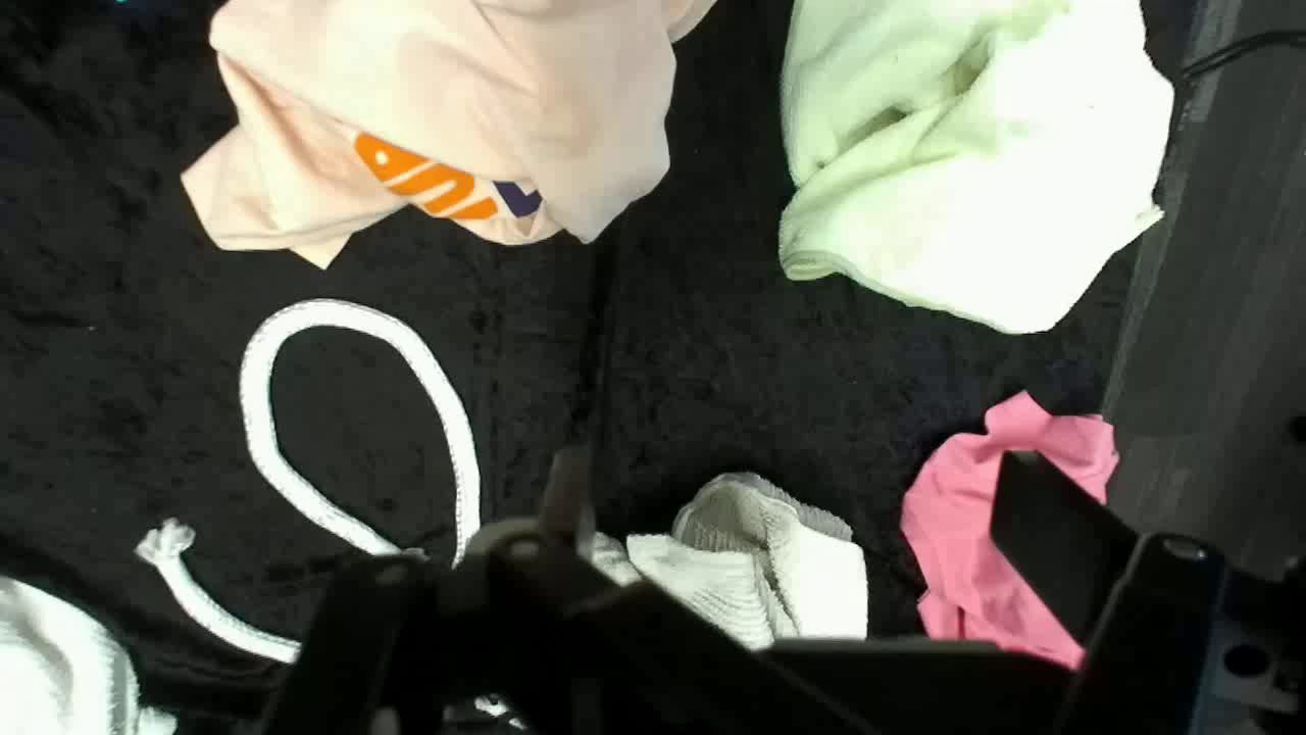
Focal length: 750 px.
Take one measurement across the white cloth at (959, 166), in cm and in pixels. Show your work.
Real size ≈ 21.5 cm
Opposite edges: (790, 166), (1159, 166)
Apparent size = 1159 - 790 = 369 px
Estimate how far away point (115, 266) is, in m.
0.373
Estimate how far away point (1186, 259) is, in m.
1.539
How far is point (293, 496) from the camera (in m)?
0.430
